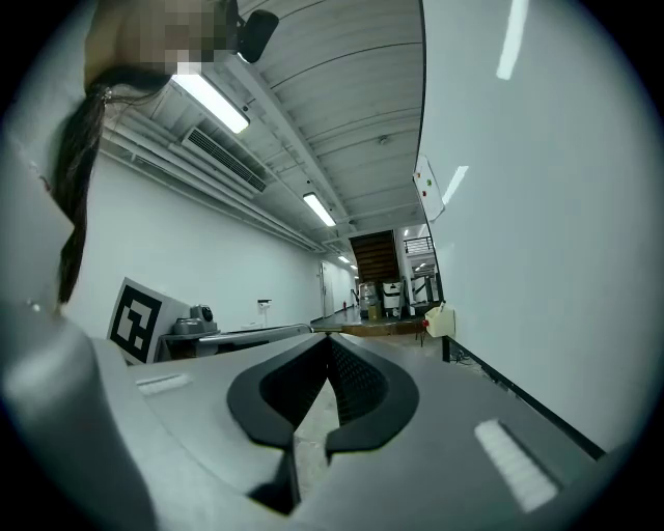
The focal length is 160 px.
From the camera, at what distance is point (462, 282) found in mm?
445

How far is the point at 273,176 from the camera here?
204.0cm

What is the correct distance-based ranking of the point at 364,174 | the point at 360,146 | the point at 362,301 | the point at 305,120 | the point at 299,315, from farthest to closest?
the point at 362,301, the point at 299,315, the point at 364,174, the point at 360,146, the point at 305,120

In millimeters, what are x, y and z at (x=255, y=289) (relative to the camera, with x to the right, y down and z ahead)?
(-1354, 498, 2557)

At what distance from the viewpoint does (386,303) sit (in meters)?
4.042

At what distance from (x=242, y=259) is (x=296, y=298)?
163.7 cm

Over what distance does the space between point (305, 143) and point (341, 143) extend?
446 millimetres

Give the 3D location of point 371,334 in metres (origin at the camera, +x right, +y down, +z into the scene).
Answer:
(0.915, 1.710, 3.402)

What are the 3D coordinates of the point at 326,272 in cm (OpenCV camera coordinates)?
(-20.7, 33.8, 491.3)

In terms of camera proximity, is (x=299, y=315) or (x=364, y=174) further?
(x=299, y=315)

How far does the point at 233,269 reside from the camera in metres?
2.229

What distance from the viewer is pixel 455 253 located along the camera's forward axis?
466 millimetres

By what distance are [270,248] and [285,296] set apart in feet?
3.526

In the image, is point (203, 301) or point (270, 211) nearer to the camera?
point (203, 301)

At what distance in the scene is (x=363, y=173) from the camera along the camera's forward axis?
7.163 ft

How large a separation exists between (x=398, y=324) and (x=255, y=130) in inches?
162.58

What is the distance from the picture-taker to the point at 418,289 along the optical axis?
144.59 inches

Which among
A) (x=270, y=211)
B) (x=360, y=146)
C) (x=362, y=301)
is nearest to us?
(x=360, y=146)

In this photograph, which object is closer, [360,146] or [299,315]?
[360,146]

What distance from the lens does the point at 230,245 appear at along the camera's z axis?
223.2 centimetres

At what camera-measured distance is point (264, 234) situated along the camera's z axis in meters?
2.974

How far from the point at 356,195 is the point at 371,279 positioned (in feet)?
9.445

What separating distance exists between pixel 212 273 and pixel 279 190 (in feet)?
5.374
